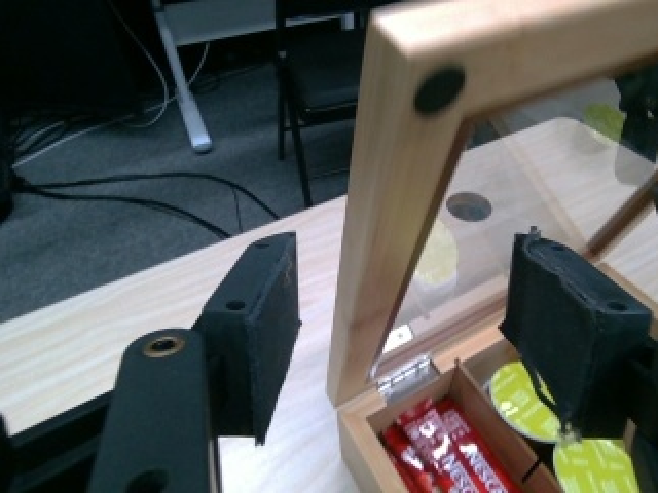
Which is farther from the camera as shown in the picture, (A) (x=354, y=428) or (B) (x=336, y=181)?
(B) (x=336, y=181)

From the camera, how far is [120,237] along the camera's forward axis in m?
1.397

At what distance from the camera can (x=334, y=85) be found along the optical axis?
1140mm

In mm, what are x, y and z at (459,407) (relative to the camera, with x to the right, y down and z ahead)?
(86, 106, 285)

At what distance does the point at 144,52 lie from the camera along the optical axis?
1.794m

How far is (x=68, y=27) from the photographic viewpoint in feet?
4.794

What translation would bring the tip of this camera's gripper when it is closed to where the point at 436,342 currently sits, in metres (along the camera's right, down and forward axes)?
(0.048, 0.052, 0.161)

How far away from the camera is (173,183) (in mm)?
1568

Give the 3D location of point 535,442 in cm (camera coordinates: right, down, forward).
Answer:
(11.4, 10.8, 23.6)

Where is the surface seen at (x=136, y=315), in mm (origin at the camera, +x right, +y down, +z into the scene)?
(-168, 60, 406)

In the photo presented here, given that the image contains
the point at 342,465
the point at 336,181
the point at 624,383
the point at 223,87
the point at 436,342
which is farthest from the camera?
the point at 223,87

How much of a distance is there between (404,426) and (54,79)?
1.820 meters

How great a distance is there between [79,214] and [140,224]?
0.214 metres

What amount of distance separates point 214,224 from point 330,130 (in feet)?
2.082

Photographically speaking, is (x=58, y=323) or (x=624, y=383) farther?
(x=58, y=323)

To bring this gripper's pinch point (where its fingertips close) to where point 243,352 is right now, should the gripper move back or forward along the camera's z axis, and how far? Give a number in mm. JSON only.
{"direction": "back", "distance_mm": 38}

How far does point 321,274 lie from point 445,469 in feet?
0.715

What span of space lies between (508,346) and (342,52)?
45.79 inches

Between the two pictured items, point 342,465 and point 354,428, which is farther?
point 342,465

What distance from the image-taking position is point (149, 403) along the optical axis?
0.059 meters

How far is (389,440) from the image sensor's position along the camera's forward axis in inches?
10.70

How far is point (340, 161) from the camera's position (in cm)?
161.7

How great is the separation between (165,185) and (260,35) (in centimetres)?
109.1

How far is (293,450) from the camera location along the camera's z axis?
0.314 m

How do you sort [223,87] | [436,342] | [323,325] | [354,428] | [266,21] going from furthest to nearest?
[223,87]
[266,21]
[323,325]
[436,342]
[354,428]

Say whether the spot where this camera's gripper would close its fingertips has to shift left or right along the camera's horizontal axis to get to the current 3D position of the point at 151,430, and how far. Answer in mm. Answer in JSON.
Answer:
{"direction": "left", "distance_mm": 41}

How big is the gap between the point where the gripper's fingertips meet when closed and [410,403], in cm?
18.7
